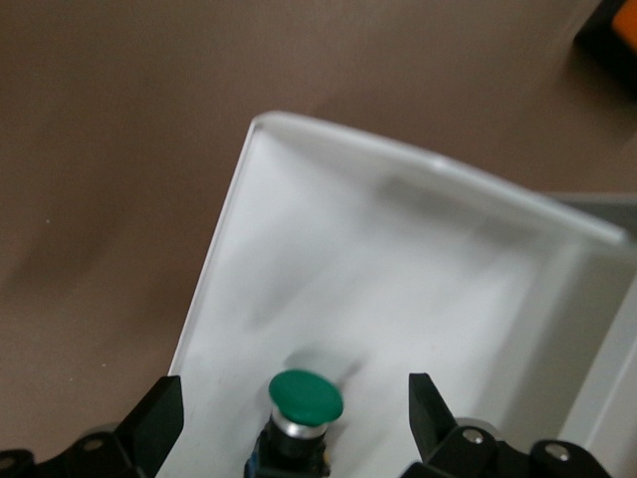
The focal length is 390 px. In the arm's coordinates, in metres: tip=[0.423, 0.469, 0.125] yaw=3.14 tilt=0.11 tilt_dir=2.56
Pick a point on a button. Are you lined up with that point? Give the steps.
Button: pixel (307, 396)
Where the gripper would land: (292, 333)
Gap right in the picture ≈ 0.006 m
Gap up in the picture ≈ -0.025 m
Picture right, in the arm's axes = (cos(yaw), sin(yaw)) = (cos(3.14), sin(3.14)) = (-1.000, 0.002)
Picture up, in the arm's axes = (-sin(yaw), cos(yaw)) = (-0.002, -1.000)
Move = gap right × picture right + gap up × picture up = 0.006 × (-1.000, 0.002) + (-0.025) × (-0.002, -1.000) = (-0.006, 0.025) m
Goal = tip + move = (0.423, 0.469) + (-0.006, 0.025) = (0.417, 0.494) m
Length of the move = √((-0.006)² + 0.025²) = 0.026 m
Lined up (within 0.02 m)? 0.026 ≥ 0.02, so no
